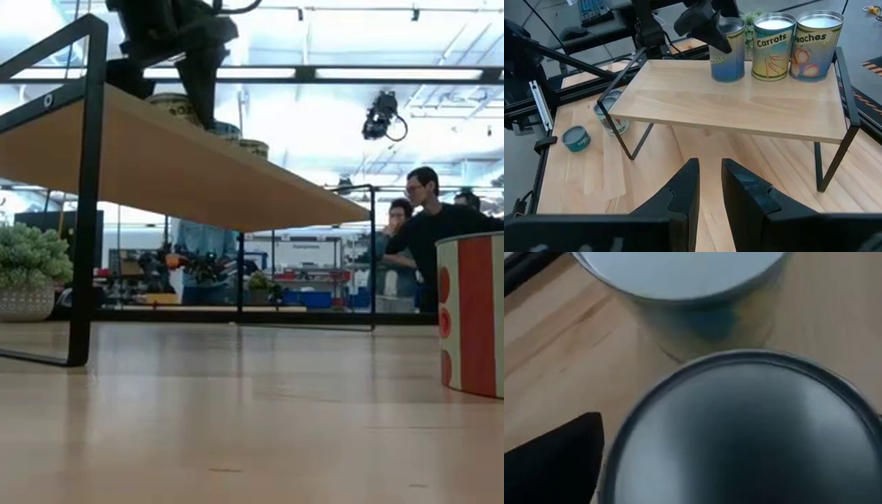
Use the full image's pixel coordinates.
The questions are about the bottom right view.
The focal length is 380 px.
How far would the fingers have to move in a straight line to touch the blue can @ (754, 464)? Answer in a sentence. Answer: Distance from the claw tips to the blue can @ (754, 464) is estimated at 31mm.
